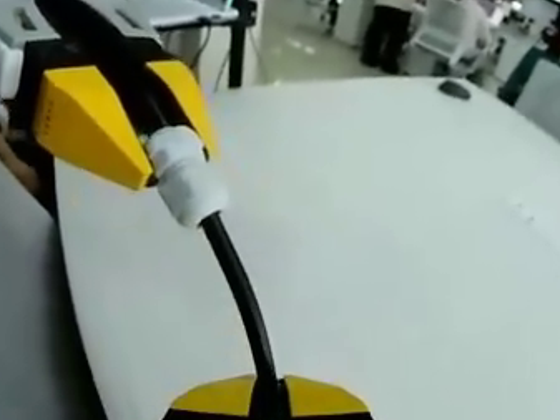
Q: How wide does the gland measure? Report lengths in inches.
A: 0.7 in
